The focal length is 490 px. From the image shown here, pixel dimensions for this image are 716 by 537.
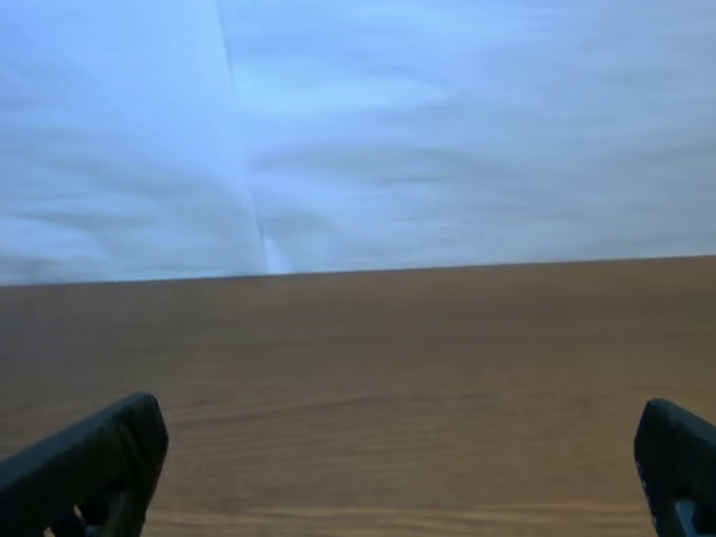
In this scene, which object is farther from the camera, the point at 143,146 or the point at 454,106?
the point at 143,146

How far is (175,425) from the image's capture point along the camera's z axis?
47.5 cm

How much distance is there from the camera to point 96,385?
0.544 meters

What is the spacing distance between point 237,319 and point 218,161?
21.0 centimetres

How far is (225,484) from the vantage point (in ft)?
1.333

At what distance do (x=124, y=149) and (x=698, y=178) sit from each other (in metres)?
0.753

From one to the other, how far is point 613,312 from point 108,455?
22.98 inches

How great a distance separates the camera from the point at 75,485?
7.7 cm

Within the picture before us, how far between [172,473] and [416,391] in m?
0.227

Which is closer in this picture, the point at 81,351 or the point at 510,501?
the point at 510,501

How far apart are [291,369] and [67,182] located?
16.98 inches

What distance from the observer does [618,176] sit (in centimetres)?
61.1

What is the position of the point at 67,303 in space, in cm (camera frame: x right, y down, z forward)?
(-40.6, 5.0, 72.0)

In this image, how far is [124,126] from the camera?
65.4 centimetres

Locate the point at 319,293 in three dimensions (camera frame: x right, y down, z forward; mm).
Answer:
(-50, 34, 670)

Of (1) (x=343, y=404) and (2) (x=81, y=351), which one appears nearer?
(1) (x=343, y=404)

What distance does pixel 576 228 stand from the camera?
65.1 cm

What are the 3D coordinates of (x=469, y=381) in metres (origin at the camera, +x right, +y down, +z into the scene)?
(0.112, 0.113, 0.480)

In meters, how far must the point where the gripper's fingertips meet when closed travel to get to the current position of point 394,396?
0.390

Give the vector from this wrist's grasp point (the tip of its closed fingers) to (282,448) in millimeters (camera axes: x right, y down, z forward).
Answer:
(-74, 126, 334)

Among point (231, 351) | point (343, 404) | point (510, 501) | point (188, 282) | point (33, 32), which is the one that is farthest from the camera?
point (188, 282)

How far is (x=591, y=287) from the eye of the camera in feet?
2.001

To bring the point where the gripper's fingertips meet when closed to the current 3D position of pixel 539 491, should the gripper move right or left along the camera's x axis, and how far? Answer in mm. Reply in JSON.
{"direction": "right", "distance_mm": 130}

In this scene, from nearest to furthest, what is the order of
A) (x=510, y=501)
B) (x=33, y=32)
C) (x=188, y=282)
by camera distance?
(x=510, y=501) → (x=33, y=32) → (x=188, y=282)

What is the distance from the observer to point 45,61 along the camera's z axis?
24.63 inches

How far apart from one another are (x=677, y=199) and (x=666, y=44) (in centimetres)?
19.9

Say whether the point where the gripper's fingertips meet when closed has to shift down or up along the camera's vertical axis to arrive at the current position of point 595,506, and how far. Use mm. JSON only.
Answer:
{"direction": "down", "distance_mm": 143}
